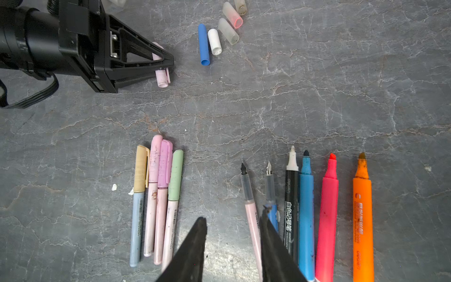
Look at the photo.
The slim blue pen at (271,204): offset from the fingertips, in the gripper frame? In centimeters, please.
You'd move 4.6cm right, 5.2cm down and 6.4cm forward.

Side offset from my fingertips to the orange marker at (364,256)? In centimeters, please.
My estimate is 12.5cm right.

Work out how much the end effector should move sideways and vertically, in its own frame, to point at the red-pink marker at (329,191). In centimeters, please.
You'd move 10.3cm right and 3.3cm down.

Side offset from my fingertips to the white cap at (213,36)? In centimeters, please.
My estimate is 2.4cm left.

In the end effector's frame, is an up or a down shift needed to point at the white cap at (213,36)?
In the end effector's frame, the vertical direction toward the white cap at (213,36) is up.

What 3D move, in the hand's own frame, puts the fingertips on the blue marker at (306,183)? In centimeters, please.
Move the gripper 8.1cm right, 3.0cm down and 7.0cm forward.

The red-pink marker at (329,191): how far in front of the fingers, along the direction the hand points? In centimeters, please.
6.3cm forward.

